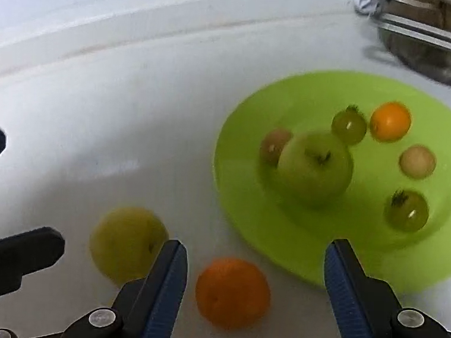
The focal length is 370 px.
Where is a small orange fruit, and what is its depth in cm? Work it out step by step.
Location: (232, 291)
Opposite edges: (195, 293), (270, 293)
Apparent size = 270 - 195 = 75 px
Actual size ≈ 3.9 cm
Depth = focal length · actual size / apparent size = 370 · 3.9 / 75 = 19.2 cm
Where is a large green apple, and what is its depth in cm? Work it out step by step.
Location: (314, 168)
Opposite edges: (289, 193), (342, 140)
Apparent size = √((342 - 289)² + (193 - 140)²) = 75 px
Actual size ≈ 4.8 cm
Depth = focal length · actual size / apparent size = 370 · 4.8 / 75 = 23.7 cm
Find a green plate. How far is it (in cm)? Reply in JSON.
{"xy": [291, 233], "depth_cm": 22.7}
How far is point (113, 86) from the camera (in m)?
0.367
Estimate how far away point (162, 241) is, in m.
0.203
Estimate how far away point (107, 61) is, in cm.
40.5
